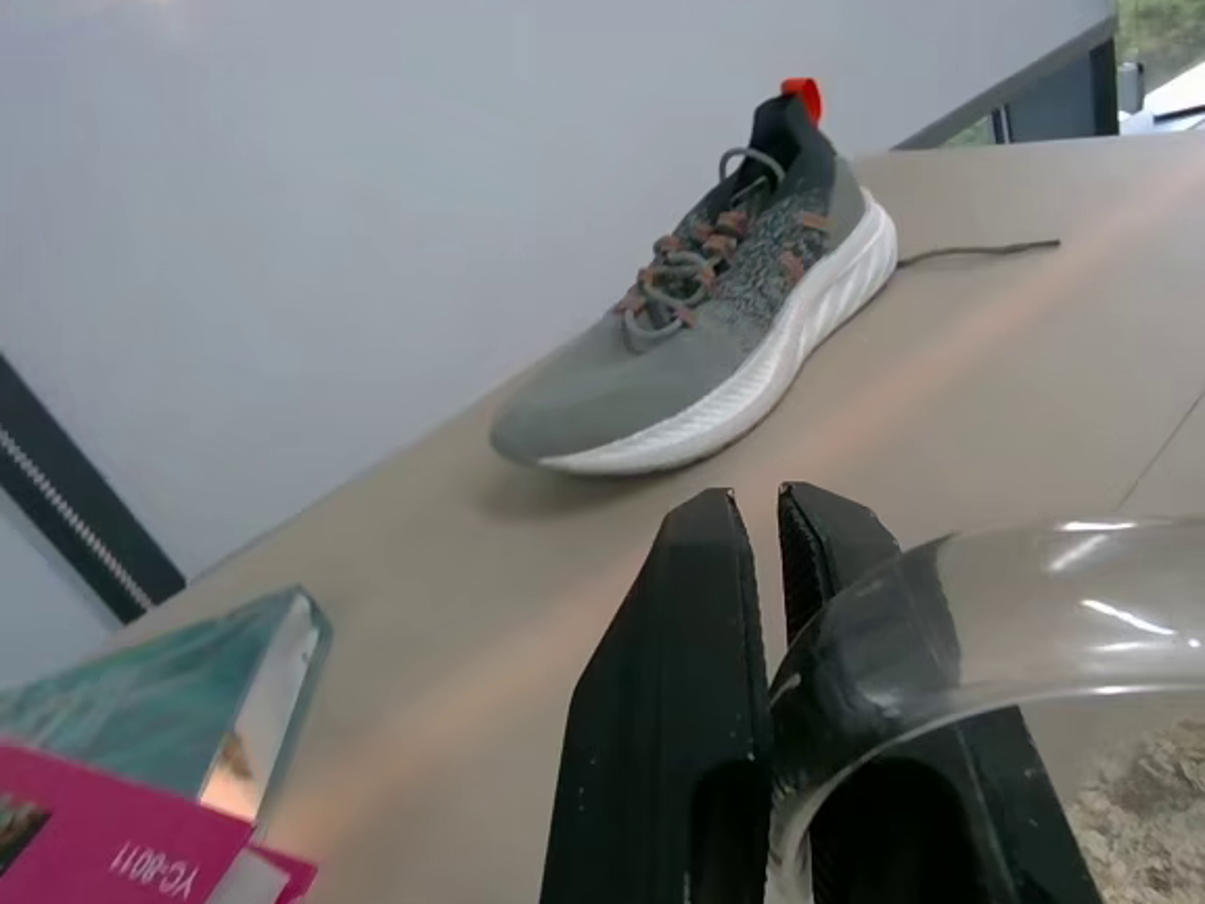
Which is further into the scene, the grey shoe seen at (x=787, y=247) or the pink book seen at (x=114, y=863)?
The grey shoe is more distant.
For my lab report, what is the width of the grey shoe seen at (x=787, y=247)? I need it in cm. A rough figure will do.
I'd put it at 10 cm.
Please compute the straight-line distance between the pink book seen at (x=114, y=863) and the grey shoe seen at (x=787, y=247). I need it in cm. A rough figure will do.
Close to 35 cm.
